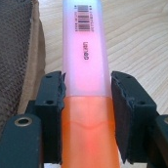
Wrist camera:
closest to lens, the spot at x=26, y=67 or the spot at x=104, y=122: The spot at x=104, y=122
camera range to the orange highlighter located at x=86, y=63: 108 mm
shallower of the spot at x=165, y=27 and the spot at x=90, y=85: The spot at x=90, y=85
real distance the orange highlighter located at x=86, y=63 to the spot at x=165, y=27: 247 mm
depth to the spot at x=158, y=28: 310 mm
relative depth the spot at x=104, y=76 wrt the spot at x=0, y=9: -91 mm
